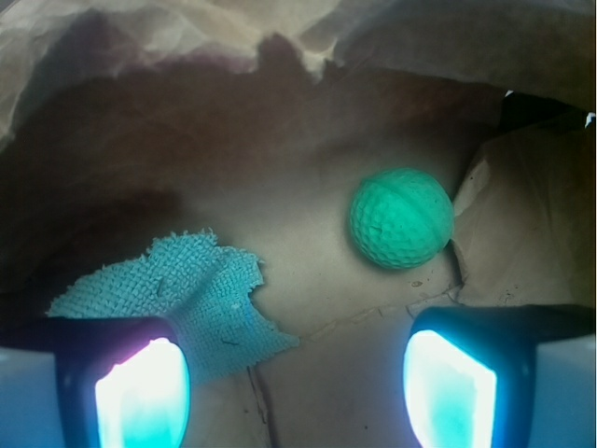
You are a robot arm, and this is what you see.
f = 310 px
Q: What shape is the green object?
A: Round, like a sphere
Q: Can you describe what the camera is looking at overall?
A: The camera looks down into what appears to be a crumpled brown paper bag. Inside are a green textured ball and a piece of teal woven cloth with ragged edges. Two gripper fingers with brightly glowing tips reach in from the bottom corners.
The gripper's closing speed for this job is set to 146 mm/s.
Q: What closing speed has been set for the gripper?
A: The gripper's closing speed is set to 146 mm/s.
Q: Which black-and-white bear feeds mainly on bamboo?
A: The giant panda feeds mainly on bamboo.
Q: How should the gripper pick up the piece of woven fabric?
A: Pinch a raised fold or edge of the fabric gently and lift it slowly so it doesn't snag or fray.
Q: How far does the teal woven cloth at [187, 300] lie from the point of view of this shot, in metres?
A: From the viewpoint of this photo, the teal woven cloth at [187, 300] is 0.118 metres away.
